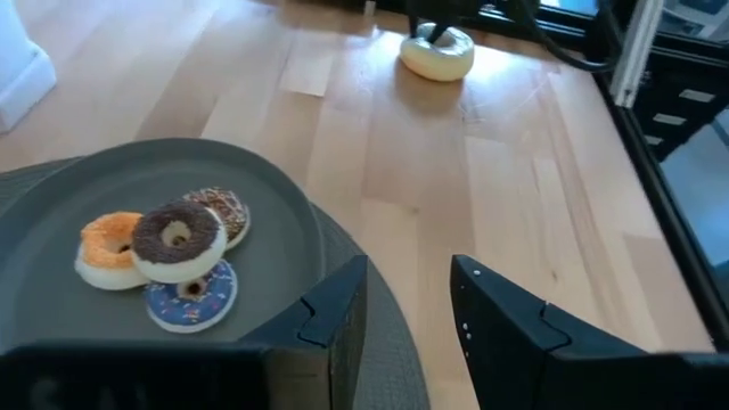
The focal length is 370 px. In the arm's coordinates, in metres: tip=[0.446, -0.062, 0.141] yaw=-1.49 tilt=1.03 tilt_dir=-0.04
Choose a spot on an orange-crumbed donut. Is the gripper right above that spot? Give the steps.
Orange-crumbed donut: at (107, 232)
Going straight down, the gripper lands at: (339, 386)
Error right in the picture ≈ -0.147 m
Error up in the picture ≈ 0.070 m
Picture right, in the arm's axes = (cos(yaw), sin(yaw)) = (cos(-1.49), sin(-1.49)) = (0.081, -0.997)
Picture up, in the arm's axes = (-sin(yaw), cos(yaw)) = (0.997, 0.081)
Move = error right * picture right + error up * picture up = -0.147 * (0.081, -0.997) + 0.070 * (0.997, 0.081) = (0.058, 0.152) m
Goal = tip + move = (0.446, -0.062) + (0.058, 0.152) = (0.504, 0.090) m
Distance to move = sqrt(0.058^2 + 0.152^2) = 0.163 m
Lined up (within 0.02 m)? 0.163 >= 0.02, so no
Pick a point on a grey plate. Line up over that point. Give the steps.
Grey plate: at (140, 174)
Going straight down, the gripper lands at: (339, 386)
Error right in the picture ≈ -0.156 m
Error up in the picture ≈ 0.132 m
Picture right, in the arm's axes = (cos(yaw), sin(yaw)) = (cos(-1.49), sin(-1.49)) = (0.081, -0.997)
Picture up, in the arm's axes = (-sin(yaw), cos(yaw)) = (0.997, 0.081)
Move = error right * picture right + error up * picture up = -0.156 * (0.081, -0.997) + 0.132 * (0.997, 0.081) = (0.119, 0.166) m
Goal = tip + move = (0.446, -0.062) + (0.119, 0.166) = (0.565, 0.104) m
Distance to move = sqrt(0.119^2 + 0.166^2) = 0.204 m
Lined up to begin with (within 0.02 m)? 0.204 >= 0.02, so no
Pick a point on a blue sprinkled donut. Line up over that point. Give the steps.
Blue sprinkled donut: at (188, 305)
Going straight down, the gripper lands at: (339, 386)
Error right in the picture ≈ -0.090 m
Error up in the picture ≈ 0.031 m
Picture right, in the arm's axes = (cos(yaw), sin(yaw)) = (cos(-1.49), sin(-1.49)) = (0.081, -0.997)
Picture up, in the arm's axes = (-sin(yaw), cos(yaw)) = (0.997, 0.081)
Move = error right * picture right + error up * picture up = -0.090 * (0.081, -0.997) + 0.031 * (0.997, 0.081) = (0.024, 0.092) m
Goal = tip + move = (0.446, -0.062) + (0.024, 0.092) = (0.470, 0.030) m
Distance to move = sqrt(0.024^2 + 0.092^2) = 0.095 m
Lined up to begin with (within 0.02 m)? 0.095 >= 0.02, so no
